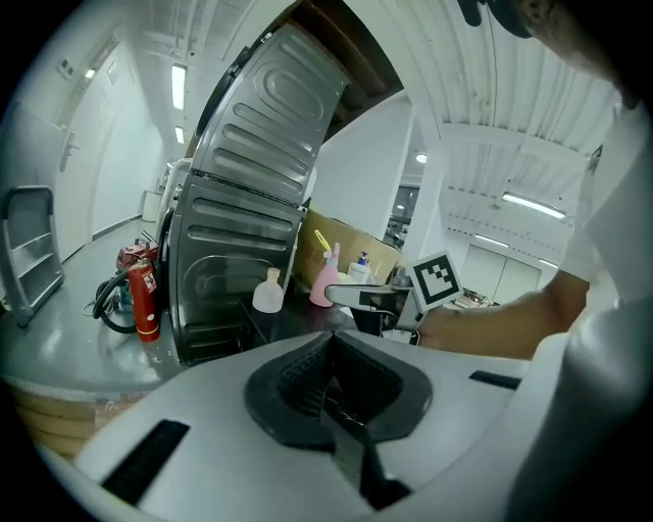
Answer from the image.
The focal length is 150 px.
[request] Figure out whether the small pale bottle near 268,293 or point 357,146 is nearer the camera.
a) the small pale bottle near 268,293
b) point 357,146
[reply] a) the small pale bottle near 268,293
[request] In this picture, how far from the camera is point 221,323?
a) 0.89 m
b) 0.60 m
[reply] b) 0.60 m
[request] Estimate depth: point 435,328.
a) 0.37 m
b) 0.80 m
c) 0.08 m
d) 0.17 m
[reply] d) 0.17 m
